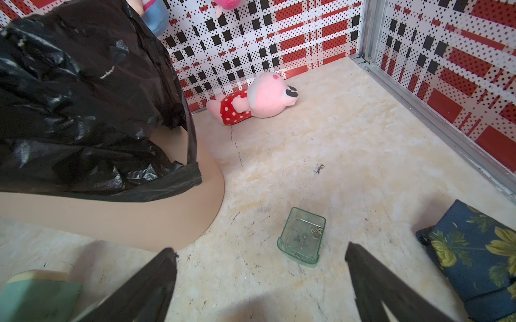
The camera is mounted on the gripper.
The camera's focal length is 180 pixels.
### Relative to where the hand is now, is the translucent green tray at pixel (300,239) left or right? Tell me briefly.
It's right for the translucent green tray.

### What's the remaining forward stroke to the translucent green tray, in millimeters? Roughly is fine. Tell me briefly.
Around 132 mm to go.

